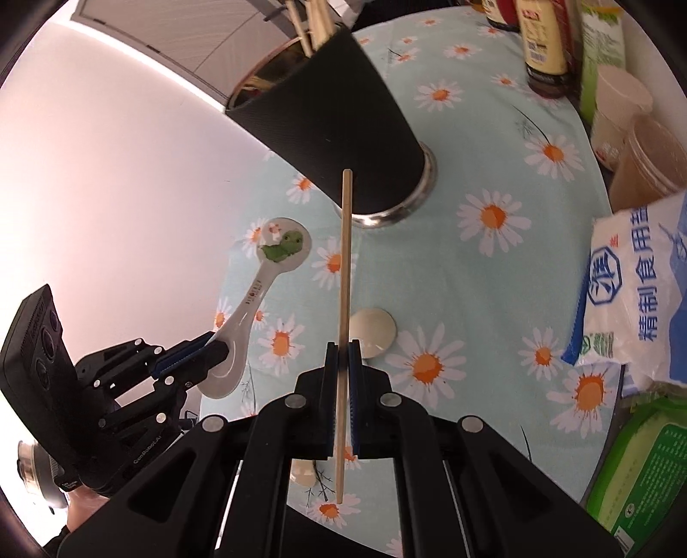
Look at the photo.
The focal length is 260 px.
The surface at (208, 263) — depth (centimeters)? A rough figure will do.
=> Approximately 141 centimeters
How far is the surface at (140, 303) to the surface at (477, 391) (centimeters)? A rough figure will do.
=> Approximately 147 centimeters
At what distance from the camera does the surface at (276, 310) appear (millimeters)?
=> Approximately 293 millimeters
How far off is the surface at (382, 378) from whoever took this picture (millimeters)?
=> Approximately 95 millimeters
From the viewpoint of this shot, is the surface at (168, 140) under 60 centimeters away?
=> No
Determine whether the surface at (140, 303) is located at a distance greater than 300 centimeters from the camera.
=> No
